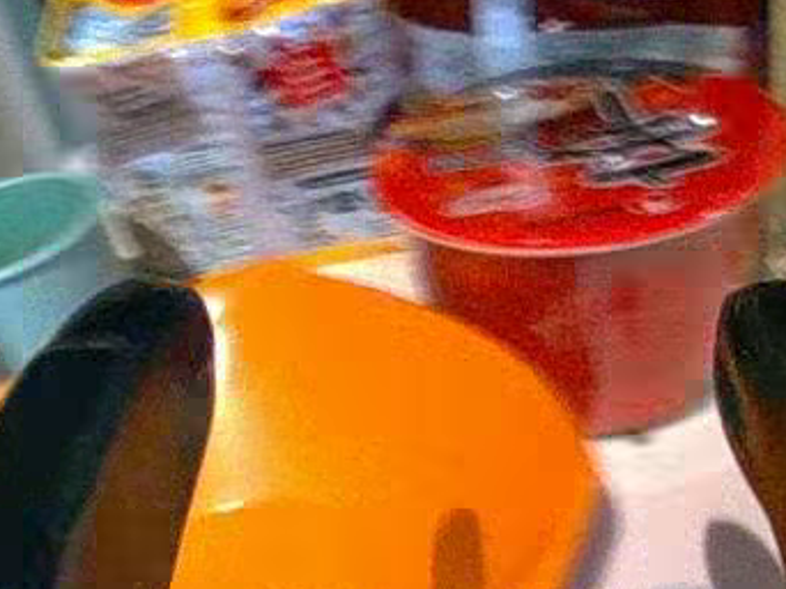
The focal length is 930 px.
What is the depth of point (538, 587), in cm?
18.8
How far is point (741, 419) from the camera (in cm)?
9.7
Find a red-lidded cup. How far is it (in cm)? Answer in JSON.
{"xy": [582, 215], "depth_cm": 25.7}
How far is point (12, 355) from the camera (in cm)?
30.6
